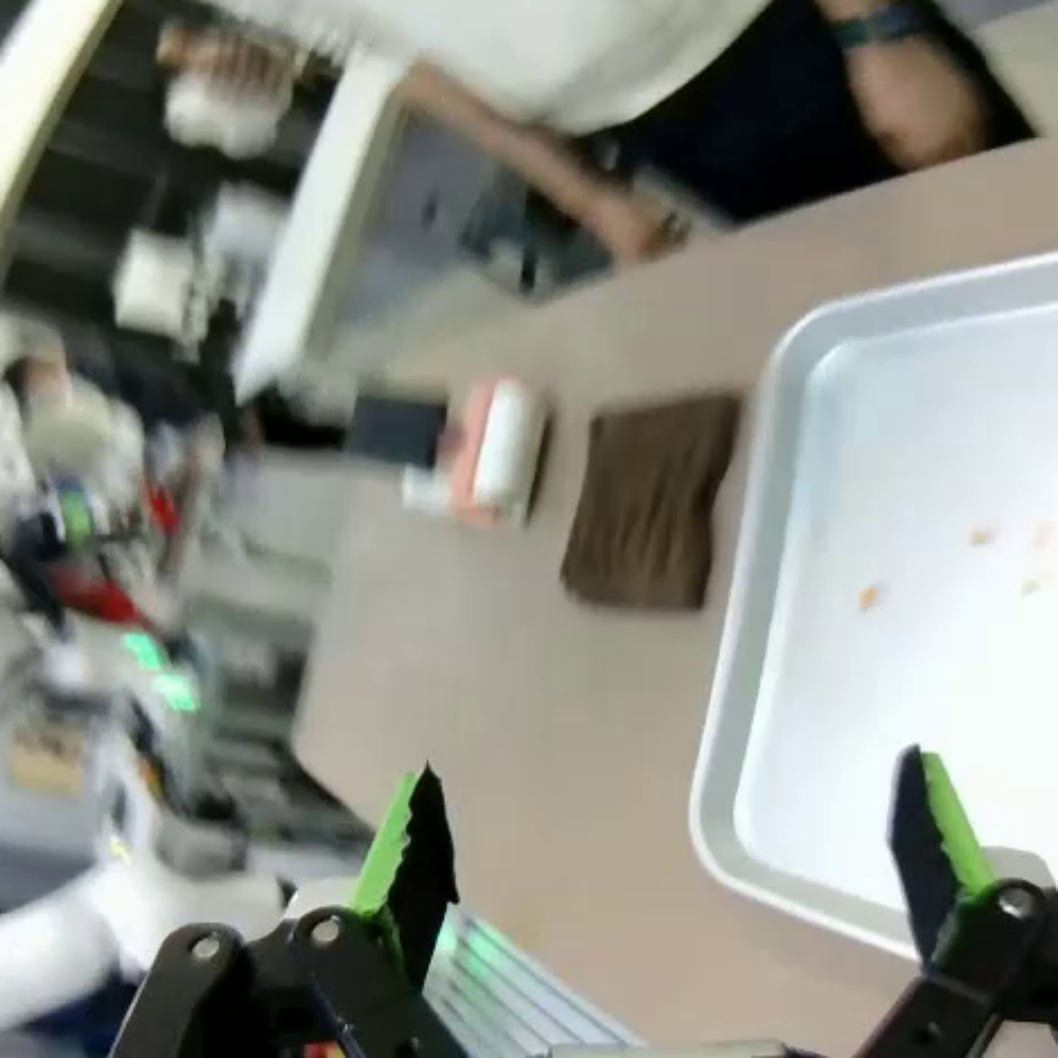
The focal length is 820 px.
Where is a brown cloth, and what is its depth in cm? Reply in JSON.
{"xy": [639, 549], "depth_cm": 58.0}
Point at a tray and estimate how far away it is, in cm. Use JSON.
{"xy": [984, 551], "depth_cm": 36.7}
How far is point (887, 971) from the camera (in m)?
0.348
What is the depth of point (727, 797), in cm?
46.1
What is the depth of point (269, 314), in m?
2.059
